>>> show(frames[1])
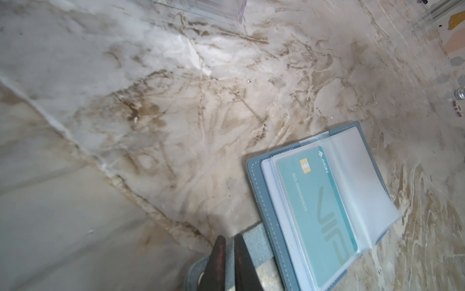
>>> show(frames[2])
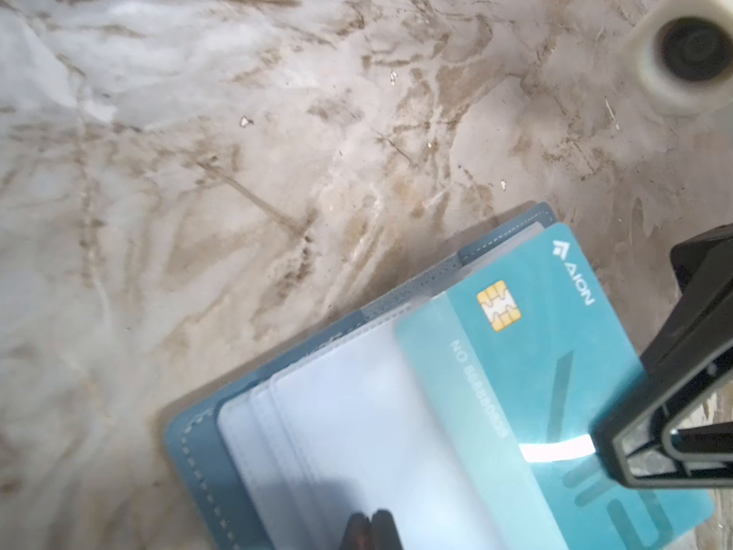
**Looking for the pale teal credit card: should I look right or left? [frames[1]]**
right

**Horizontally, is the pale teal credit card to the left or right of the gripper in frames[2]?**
right

